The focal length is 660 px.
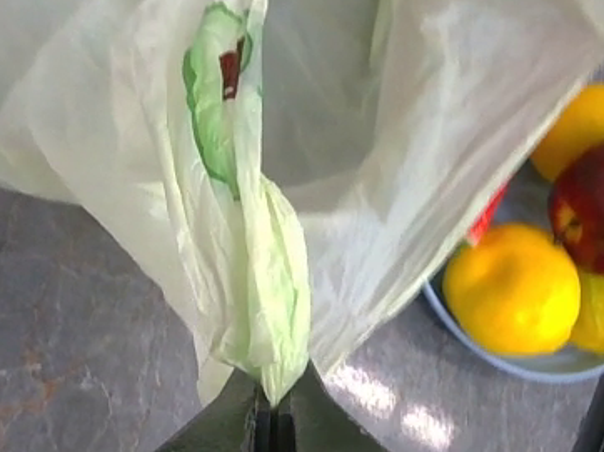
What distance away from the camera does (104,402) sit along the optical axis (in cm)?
32.2

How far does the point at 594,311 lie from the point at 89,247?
0.287 m

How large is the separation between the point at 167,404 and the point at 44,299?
0.270 ft

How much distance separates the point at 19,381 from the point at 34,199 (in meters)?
0.092

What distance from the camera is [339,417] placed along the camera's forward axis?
99 mm

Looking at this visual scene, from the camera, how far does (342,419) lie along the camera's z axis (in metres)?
0.099

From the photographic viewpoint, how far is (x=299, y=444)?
0.087 m

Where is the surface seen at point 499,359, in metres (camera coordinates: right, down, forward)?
(0.114, 0.077, 0.376)

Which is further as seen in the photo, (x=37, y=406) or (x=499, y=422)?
(x=499, y=422)

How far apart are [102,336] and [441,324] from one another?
0.652 feet

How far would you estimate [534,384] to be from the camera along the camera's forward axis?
0.411m

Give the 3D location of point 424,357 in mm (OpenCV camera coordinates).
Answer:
(73, 79, 389)

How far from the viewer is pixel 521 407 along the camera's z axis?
15.91 inches

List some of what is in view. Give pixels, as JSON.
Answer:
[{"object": "bag", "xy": [266, 289]}]

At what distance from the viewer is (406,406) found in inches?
14.87

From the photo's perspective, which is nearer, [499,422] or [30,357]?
[30,357]

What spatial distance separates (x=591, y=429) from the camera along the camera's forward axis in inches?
16.81
